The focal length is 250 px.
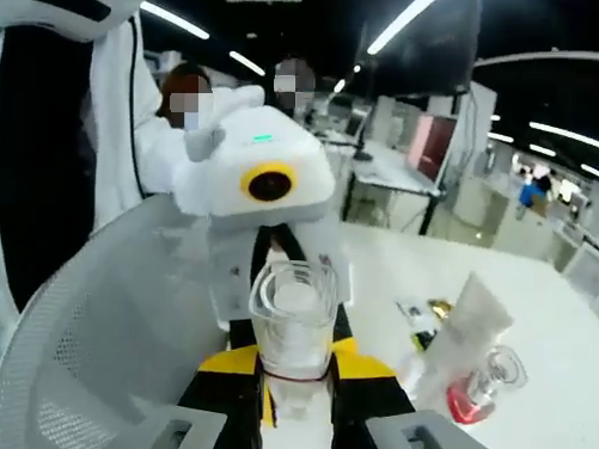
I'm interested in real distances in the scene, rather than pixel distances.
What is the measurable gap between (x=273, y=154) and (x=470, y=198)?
3918 mm

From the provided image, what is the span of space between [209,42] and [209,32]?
0.35 metres

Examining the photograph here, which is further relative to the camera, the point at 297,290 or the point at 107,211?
the point at 107,211

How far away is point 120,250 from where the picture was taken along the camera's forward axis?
215 mm

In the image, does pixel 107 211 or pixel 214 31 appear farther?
pixel 214 31

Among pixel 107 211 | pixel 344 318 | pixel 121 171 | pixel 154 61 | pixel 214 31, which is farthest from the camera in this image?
pixel 214 31

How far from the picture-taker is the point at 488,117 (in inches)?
130.25

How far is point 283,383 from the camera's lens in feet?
0.29

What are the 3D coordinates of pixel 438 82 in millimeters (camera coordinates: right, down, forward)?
(407, -422, 579)

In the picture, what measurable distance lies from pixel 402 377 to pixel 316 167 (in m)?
0.17

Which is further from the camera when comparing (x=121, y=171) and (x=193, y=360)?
(x=193, y=360)

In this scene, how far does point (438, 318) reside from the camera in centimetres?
38.1

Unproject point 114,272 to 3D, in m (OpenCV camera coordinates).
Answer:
(-0.190, 0.048, 0.205)

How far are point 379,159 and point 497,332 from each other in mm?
1018

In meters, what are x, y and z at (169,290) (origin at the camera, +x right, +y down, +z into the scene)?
(-0.159, 0.080, 0.271)

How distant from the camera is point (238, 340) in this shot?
13.7 centimetres

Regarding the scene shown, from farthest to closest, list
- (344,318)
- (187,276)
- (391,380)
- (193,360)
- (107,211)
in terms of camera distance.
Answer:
(187,276)
(193,360)
(107,211)
(344,318)
(391,380)

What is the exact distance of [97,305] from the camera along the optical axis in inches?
7.21

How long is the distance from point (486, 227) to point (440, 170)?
3.28 metres

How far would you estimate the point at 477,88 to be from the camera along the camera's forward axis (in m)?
3.22

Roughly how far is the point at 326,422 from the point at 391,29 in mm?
3762

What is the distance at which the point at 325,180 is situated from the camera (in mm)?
139

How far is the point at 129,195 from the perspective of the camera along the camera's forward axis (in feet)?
0.82
